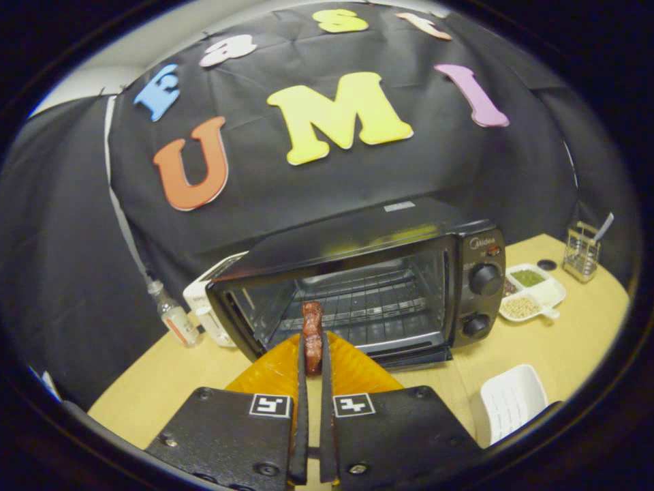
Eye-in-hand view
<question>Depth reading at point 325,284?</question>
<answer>45.1 cm</answer>
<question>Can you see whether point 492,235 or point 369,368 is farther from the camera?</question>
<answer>point 492,235</answer>
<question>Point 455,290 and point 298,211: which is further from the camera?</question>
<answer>point 298,211</answer>
